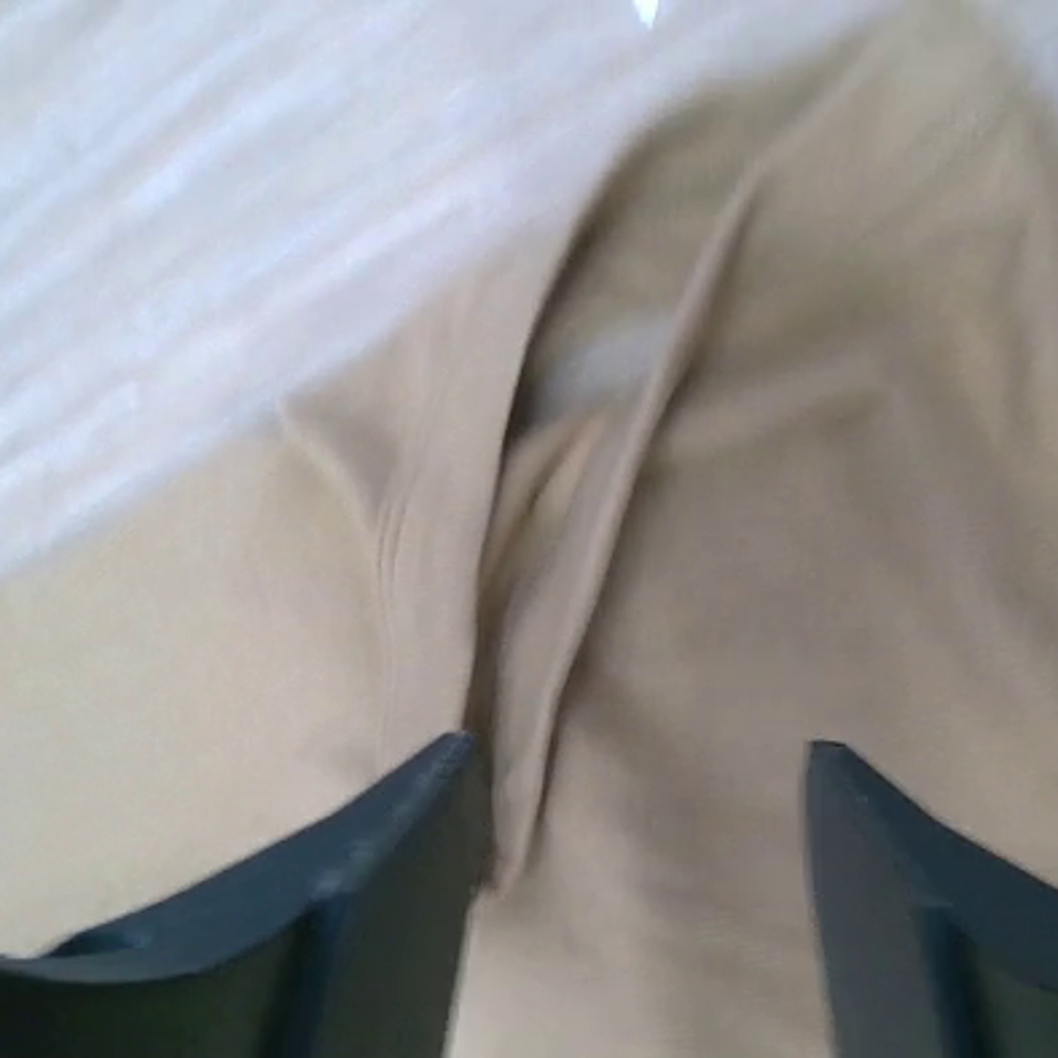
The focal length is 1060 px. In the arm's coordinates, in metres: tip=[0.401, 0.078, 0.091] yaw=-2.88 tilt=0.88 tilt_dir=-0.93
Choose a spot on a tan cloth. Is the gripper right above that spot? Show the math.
Tan cloth: pixel (863, 471)
Going straight down, the gripper lands at: (792, 707)
Offset right in the picture ≈ 0.014 m
Offset up in the picture ≈ 0.048 m
Picture right, in the arm's axes = (cos(yaw), sin(yaw)) = (cos(-2.88), sin(-2.88)) = (-0.966, -0.259)
Picture up, in the arm's axes = (-sin(yaw), cos(yaw)) = (0.259, -0.966)
Move = offset right × picture right + offset up × picture up = 0.014 × (-0.966, -0.259) + 0.048 × (0.259, -0.966) = (-0.001, -0.050) m
Goal = tip + move = (0.401, 0.078) + (-0.001, -0.050) = (0.400, 0.028) m
Distance to move = √((-0.001)² + (-0.050)²) = 0.050 m
Lined up (within 0.02 m)? 0.050 ≥ 0.02, so no
